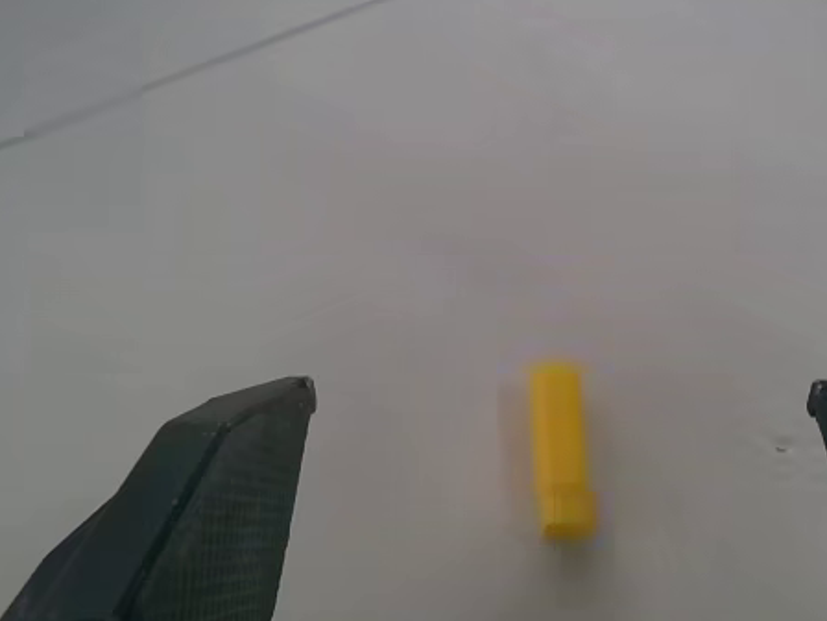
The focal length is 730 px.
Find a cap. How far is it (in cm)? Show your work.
Position in the image: (560, 451)
Opposite edges: (549, 364), (571, 540)
Span in pixels = √((571 - 549)² + (540 - 364)²) = 177 px
True span ≈ 3.4 cm
Distance = focal length × true span / span in pixels = 730 × 3.4 / 177 = 14.0 cm
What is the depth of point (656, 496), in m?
0.136
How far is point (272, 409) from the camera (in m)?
0.087
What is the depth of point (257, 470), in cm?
7.9
